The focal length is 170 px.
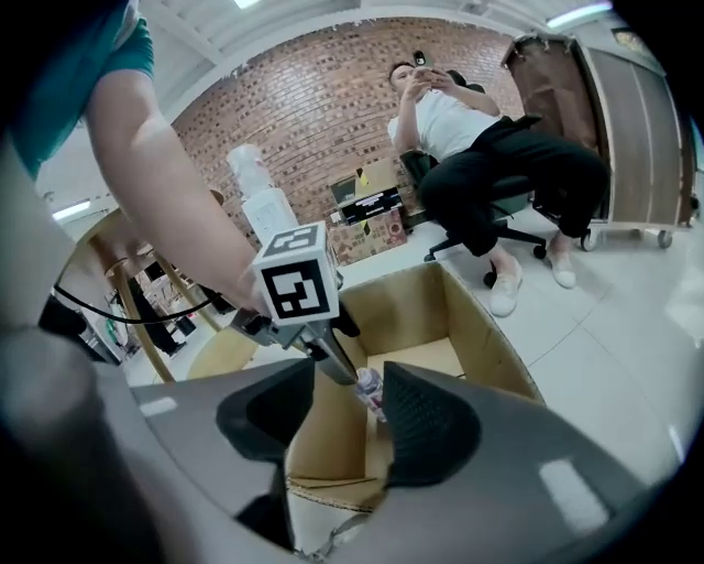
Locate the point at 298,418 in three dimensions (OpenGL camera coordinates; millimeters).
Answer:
(-30, -82, -74)

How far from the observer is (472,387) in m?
0.05

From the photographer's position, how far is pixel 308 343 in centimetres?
18.2

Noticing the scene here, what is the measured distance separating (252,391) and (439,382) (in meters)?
0.07

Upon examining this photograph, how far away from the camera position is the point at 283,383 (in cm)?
6.4

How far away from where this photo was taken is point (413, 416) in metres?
0.06

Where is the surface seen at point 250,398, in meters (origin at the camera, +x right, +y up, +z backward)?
(-0.036, -0.045, -0.046)

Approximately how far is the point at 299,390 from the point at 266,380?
2.7 centimetres

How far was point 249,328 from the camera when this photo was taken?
0.19 meters

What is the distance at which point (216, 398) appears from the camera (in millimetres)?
38

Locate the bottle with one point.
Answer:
(372, 391)

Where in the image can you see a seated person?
(472, 144)

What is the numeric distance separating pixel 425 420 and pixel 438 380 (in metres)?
0.02

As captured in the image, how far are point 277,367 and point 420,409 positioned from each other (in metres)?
0.07

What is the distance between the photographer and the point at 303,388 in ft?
0.26

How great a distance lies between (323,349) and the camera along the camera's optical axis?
0.18 m
